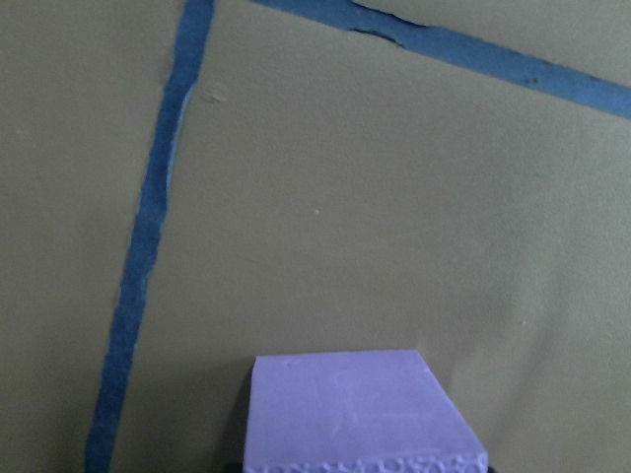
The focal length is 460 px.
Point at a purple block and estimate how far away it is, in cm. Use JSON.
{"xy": [349, 411], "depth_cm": 13.3}
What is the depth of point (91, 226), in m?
0.15
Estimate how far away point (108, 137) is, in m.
0.15
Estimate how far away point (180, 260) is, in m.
0.16
